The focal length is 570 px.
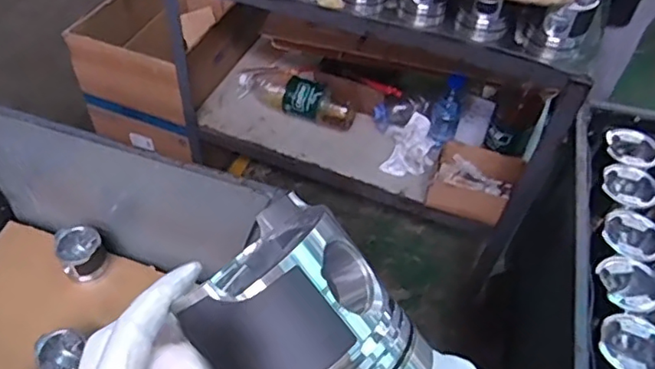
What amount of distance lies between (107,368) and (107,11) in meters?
1.58

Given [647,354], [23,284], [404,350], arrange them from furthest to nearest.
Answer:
[23,284] > [647,354] > [404,350]

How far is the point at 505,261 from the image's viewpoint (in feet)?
4.85

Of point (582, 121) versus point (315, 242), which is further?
point (582, 121)

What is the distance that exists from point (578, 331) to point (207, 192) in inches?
24.60

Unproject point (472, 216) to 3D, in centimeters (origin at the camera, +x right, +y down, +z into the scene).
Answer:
(32.6, 7.5, 133.3)

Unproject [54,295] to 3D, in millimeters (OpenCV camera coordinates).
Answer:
(-628, 254, 1250)

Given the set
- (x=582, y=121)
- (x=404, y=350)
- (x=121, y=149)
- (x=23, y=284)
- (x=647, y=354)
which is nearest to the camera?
(x=404, y=350)

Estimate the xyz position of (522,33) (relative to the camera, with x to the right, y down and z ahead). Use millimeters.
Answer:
(334, -260, 1042)

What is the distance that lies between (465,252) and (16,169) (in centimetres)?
121.5

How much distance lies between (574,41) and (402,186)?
50.9 centimetres

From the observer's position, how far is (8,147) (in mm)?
1125

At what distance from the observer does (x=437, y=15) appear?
1087mm

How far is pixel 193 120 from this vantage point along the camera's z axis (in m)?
1.50

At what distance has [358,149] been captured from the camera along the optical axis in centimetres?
146.9

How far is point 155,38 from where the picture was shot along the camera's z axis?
151.9 centimetres

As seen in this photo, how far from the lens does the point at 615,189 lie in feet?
3.50

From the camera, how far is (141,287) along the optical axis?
4.143 ft

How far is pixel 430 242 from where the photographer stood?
174.8 centimetres

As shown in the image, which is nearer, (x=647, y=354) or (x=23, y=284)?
(x=647, y=354)

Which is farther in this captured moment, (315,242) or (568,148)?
(568,148)

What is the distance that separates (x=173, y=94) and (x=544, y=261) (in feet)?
3.30

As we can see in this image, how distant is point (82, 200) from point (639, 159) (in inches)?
43.91
